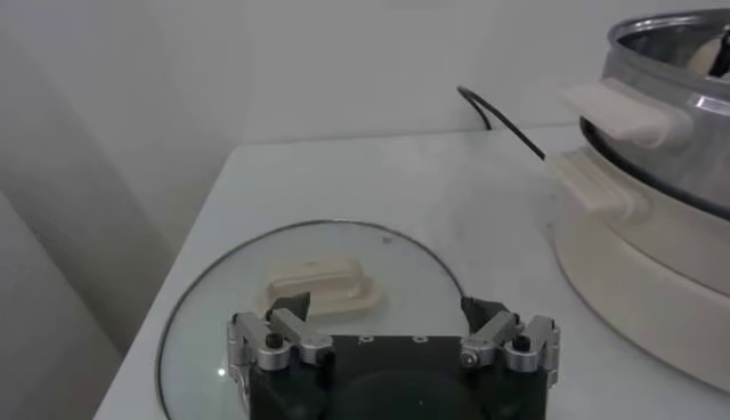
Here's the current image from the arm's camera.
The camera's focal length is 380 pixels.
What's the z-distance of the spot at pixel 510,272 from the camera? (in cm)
About 39.5 centimeters
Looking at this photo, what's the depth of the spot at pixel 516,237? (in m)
About 0.437 meters
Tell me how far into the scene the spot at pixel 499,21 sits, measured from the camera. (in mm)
About 561 millimeters
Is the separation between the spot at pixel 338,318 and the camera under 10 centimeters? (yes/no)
No
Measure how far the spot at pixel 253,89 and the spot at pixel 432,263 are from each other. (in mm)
About 403 millimeters
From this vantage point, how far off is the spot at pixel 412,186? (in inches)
About 20.7 inches
